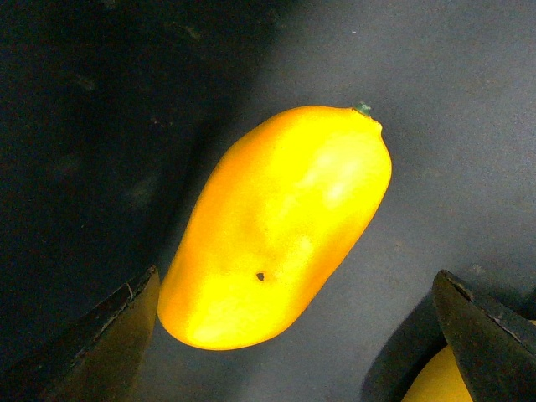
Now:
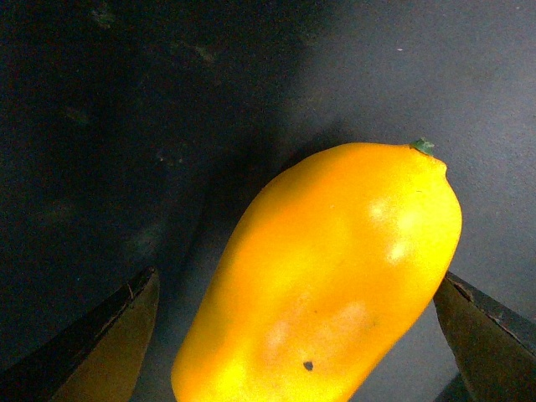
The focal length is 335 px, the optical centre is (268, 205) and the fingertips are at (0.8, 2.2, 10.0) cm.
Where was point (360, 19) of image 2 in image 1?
[321, 6]
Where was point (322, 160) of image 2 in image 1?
[277, 123]
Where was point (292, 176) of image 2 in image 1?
[252, 137]
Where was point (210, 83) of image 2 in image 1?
[197, 57]
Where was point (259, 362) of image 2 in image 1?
[220, 278]
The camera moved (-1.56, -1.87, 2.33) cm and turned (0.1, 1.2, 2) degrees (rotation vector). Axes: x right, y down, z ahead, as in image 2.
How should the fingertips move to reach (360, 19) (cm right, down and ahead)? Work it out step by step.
Same point in image 1: (321, 6)
Lens distortion: small
Without the rotation = (321, 6) rotated by (-0.1, -1.2, -2) degrees = (307, 6)
Shift in x = 307 - 360 = -53 px
Pixels from centre = 307 - 268 = 39 px
Depth = (focal length * move right - pixels from centre * move ahead) / shift = (335 * (-1.56) - 39 * 2.33) / (-53) = (-522.6 - 90.87) / (-53) = -613.47 / (-53) = 11.6 cm
Right of the camera = (x - centre x) * depth / focal length = (360 - 268) * 11.6 / 335 = 3.2 cm
Down from the camera = (y - centre y) * depth / focal length = (19 - 205) * 11.6 / 335 = -6.4 cm
From the fingertips = (right, down, depth) - fingertips = (3.2, -6.4, 11.6) - (0.8, 2.2, 10.0) = (2.4, -8.6, 1.6) cm
Would closing now pinch that exact spot? no
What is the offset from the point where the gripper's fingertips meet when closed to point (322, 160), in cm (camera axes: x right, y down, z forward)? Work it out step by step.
Same point in image 1: (277, 123)
Lens distortion: small
Without the rotation = (277, 123) rotated by (-0.1, -1.2, -2) degrees = (267, 123)
Shift in x = 267 - 322 = -55 px
Pixels from centre = 267 - 268 = -1 px
Depth = (focal length * move right - pixels from centre * move ahead) / shift = (335 * (-1.56) - (-1) * 2.33) / (-55) = (-522.6 - (-2.33)) / (-55) = -520.27 / (-55) = 9.5 cm
Right of the camera = (x - centre x) * depth / focal length = (322 - 268) * 9.5 / 335 = 1.5 cm
Down from the camera = (y - centre y) * depth / focal length = (160 - 205) * 9.5 / 335 = -1.3 cm
From the fingertips = (right, down, depth) - fingertips = (1.5, -1.3, 9.5) - (0.8, 2.2, 10.0) = (0.7, -3.5, -0.5) cm
Would closing now pinch that exact spot? no
